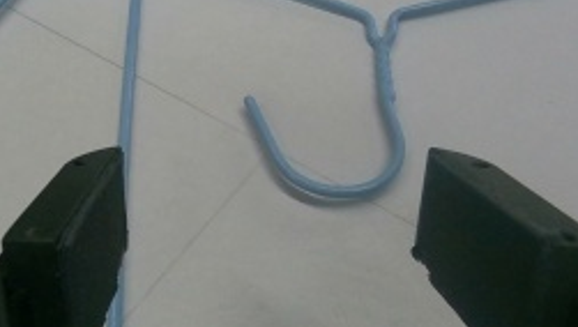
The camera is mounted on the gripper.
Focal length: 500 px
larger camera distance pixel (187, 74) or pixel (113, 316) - pixel (187, 74)
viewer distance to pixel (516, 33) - 230 millimetres
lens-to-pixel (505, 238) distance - 80 millimetres
